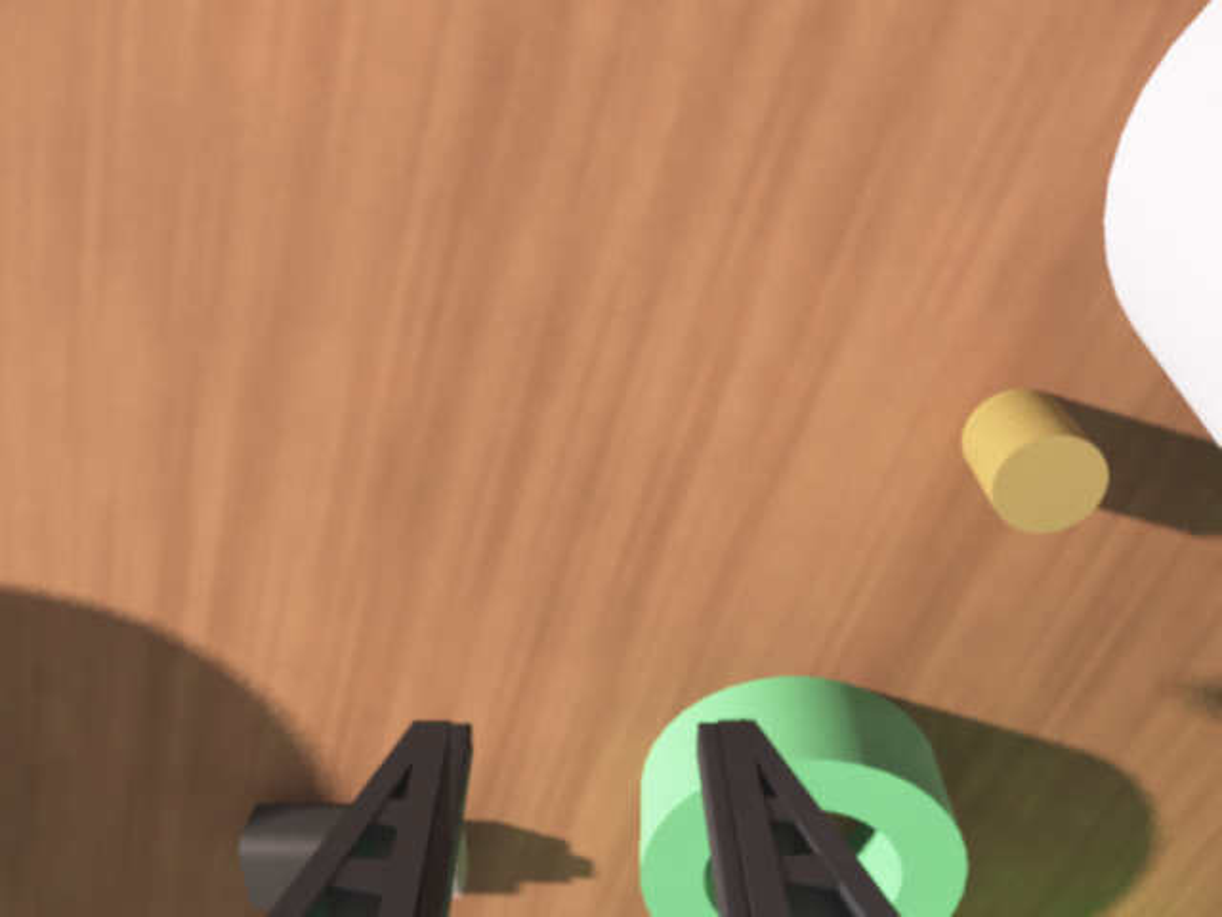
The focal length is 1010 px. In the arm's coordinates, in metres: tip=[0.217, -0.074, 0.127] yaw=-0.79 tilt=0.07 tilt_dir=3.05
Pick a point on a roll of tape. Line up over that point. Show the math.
Roll of tape: pixel (839, 768)
Spot straight below the gripper: (604, 495)
Offset right in the image: about 0.037 m
Offset up in the image: about -0.035 m
Image right, in the arm's axes = (cos(yaw), sin(yaw)) = (cos(-0.79), sin(-0.79)) = (0.704, -0.710)
Image up, in the arm's axes = (-sin(yaw), cos(yaw)) = (0.710, 0.704)
Move = offset right * image right + offset up * image up = 0.037 * (0.704, -0.710) + (-0.035) * (0.710, 0.704) = (0.001, -0.051) m
Goal = tip + move = (0.217, -0.074) + (0.001, -0.051) = (0.218, -0.125) m
Length of the move = sqrt(0.001^2 + (-0.051)^2) = 0.051 m
Lined up before moving (within 0.02 m)? 0.051 >= 0.02, so no
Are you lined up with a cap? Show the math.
Cap: pixel (1033, 461)
Spot straight below the gripper: (604, 495)
Offset right in the image: about 0.056 m
Offset up in the image: about 0.016 m
Image right, in the arm's axes = (cos(yaw), sin(yaw)) = (cos(-0.79), sin(-0.79)) = (0.704, -0.710)
Image up, in the arm's axes = (-sin(yaw), cos(yaw)) = (0.710, 0.704)
Move = offset right * image right + offset up * image up = 0.056 * (0.704, -0.710) + 0.016 * (0.710, 0.704) = (0.051, -0.028) m
Goal = tip + move = (0.217, -0.074) + (0.051, -0.028) = (0.268, -0.102) m
Length of the move = sqrt(0.051^2 + (-0.028)^2) = 0.058 m
Lined up (within 0.02 m)? 0.058 >= 0.02, so no
